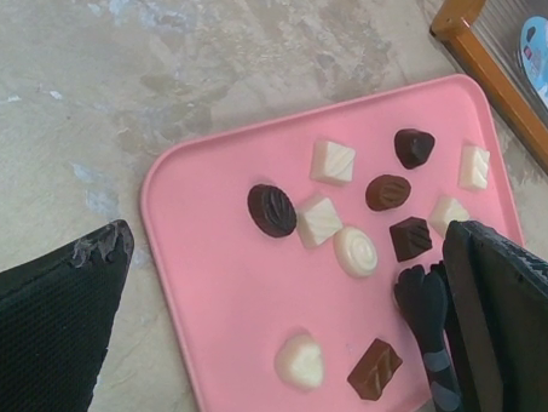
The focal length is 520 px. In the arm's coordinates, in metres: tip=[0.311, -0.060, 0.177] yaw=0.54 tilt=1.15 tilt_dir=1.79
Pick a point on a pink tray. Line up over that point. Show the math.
Pink tray: pixel (255, 289)
Where the gripper would land: (130, 245)
Offset right in the picture ≈ 0.076 m
Offset up in the picture ≈ -0.025 m
Picture right, in the arm's axes = (cos(yaw), sin(yaw)) = (cos(0.54), sin(0.54)) = (0.858, 0.514)
Picture up, in the arm's axes = (-sin(yaw), cos(yaw)) = (-0.514, 0.858)
Move = offset right × picture right + offset up × picture up = 0.076 × (0.858, 0.514) + (-0.025) × (-0.514, 0.858) = (0.078, 0.018) m
New position = tip + move = (0.311, -0.060) + (0.078, 0.018) = (0.389, -0.042) m
Length of the move = √(0.078² + 0.018²) = 0.080 m
Lined up to begin with (within 0.02 m)? 0.080 ≥ 0.02, so no
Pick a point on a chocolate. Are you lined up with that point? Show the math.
Chocolate: pixel (369, 377)
Where the gripper would land: (130, 245)
Offset right in the picture ≈ 0.156 m
Offset up in the picture ≈ -0.082 m
Picture right, in the arm's axes = (cos(yaw), sin(yaw)) = (cos(0.54), sin(0.54)) = (0.858, 0.514)
Picture up, in the arm's axes = (-sin(yaw), cos(yaw)) = (-0.514, 0.858)
Move = offset right × picture right + offset up × picture up = 0.156 × (0.858, 0.514) + (-0.082) × (-0.514, 0.858) = (0.176, 0.010) m
New position = tip + move = (0.311, -0.060) + (0.176, 0.010) = (0.487, -0.050) m
Length of the move = √(0.176² + 0.010²) = 0.176 m
Lined up (within 0.02 m)? 0.176 ≥ 0.02, so no
